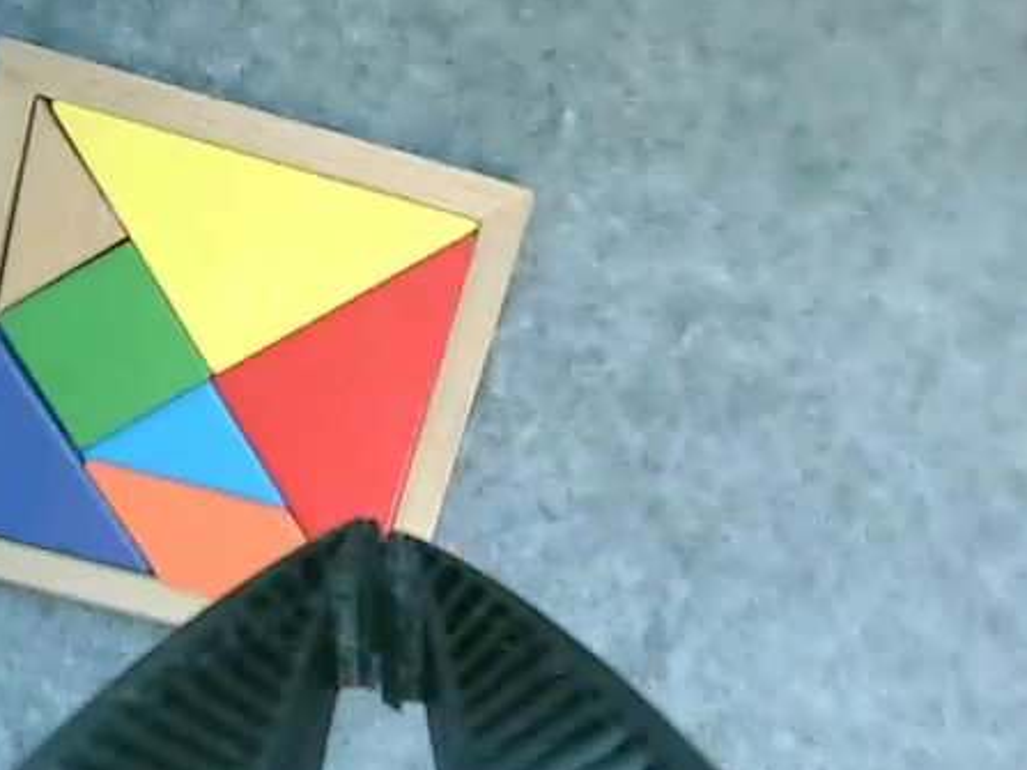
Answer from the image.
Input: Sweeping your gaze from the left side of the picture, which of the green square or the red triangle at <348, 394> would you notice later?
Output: The red triangle.
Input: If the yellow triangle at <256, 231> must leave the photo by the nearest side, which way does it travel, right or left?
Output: Left.
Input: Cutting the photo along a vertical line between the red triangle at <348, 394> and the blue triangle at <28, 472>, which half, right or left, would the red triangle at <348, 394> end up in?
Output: Right.
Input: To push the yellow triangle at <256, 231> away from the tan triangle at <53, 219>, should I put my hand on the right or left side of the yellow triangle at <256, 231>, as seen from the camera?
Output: Left.
